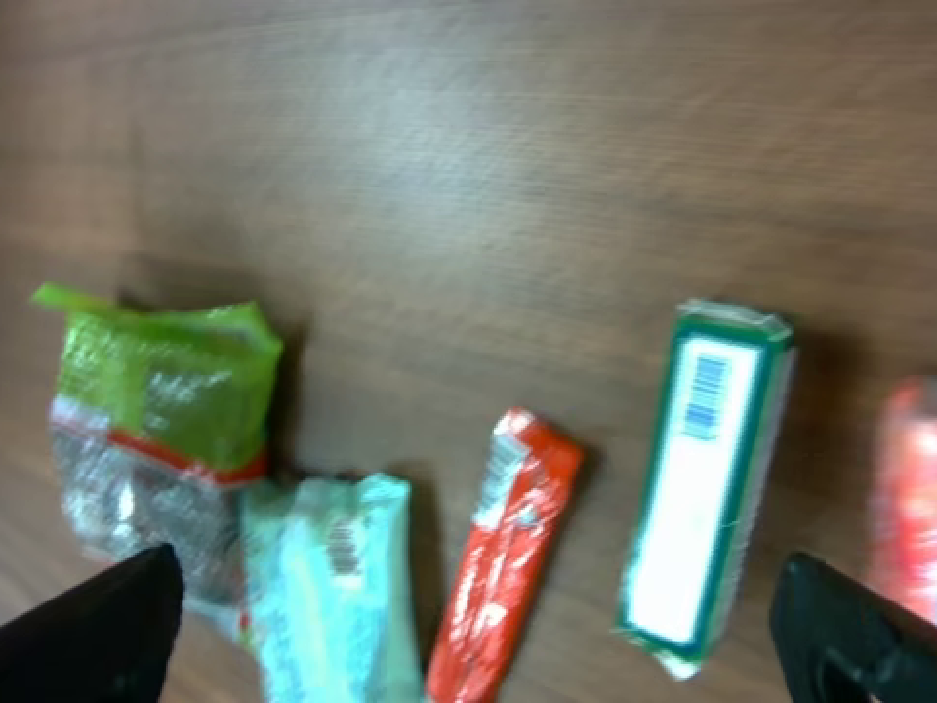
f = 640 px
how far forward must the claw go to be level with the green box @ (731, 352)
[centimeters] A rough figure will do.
7 cm

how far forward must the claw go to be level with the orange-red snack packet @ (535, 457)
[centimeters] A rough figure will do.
11 cm

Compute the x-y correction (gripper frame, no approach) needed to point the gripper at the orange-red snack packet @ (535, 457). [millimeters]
19 mm to the right, 49 mm down

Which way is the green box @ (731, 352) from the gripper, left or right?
right

